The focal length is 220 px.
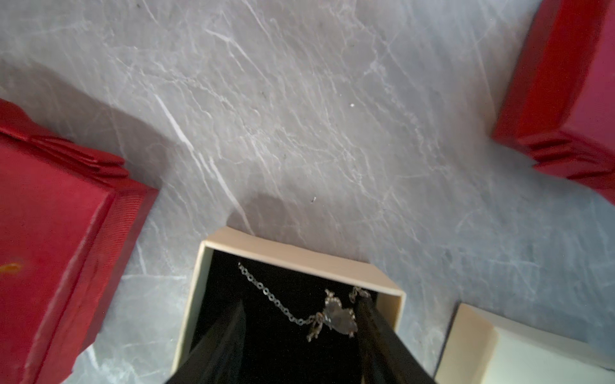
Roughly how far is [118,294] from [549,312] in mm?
246

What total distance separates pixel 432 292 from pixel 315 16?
158mm

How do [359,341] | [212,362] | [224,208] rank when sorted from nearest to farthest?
[212,362]
[359,341]
[224,208]

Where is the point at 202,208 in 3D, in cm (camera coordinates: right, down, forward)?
(-5.3, 1.0, 11.5)

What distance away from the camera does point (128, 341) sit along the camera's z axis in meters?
0.114

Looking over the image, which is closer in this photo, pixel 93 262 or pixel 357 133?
pixel 93 262

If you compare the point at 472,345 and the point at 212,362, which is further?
the point at 472,345

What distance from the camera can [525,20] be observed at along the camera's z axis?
0.124 metres

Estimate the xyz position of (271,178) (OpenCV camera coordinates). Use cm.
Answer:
(-1.6, -0.5, 11.7)

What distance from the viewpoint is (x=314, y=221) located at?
0.119m

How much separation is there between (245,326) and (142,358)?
0.217 ft

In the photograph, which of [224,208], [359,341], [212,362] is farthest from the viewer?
[224,208]

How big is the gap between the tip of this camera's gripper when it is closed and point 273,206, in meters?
0.049

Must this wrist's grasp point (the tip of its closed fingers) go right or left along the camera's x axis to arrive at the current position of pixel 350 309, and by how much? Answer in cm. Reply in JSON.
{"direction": "right", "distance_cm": 2.3}

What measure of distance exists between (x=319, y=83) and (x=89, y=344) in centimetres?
16.9

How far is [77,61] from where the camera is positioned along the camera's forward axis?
0.358 ft

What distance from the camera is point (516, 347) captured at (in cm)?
10.3

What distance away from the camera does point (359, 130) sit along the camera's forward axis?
0.119 metres

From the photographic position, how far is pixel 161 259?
0.374 ft

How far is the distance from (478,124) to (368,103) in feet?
0.216

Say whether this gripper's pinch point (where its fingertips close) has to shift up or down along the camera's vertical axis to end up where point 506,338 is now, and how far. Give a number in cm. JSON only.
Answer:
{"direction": "down", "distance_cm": 1.7}

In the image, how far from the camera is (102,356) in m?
0.113

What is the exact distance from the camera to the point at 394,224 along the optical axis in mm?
122

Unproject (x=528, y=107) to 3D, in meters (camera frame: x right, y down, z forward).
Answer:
(0.110, -0.036, 0.104)

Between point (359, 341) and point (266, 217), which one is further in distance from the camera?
point (266, 217)

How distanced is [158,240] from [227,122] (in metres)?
0.068

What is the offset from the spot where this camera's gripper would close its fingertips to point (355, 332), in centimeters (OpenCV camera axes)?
(2.6, 1.4, 0.8)
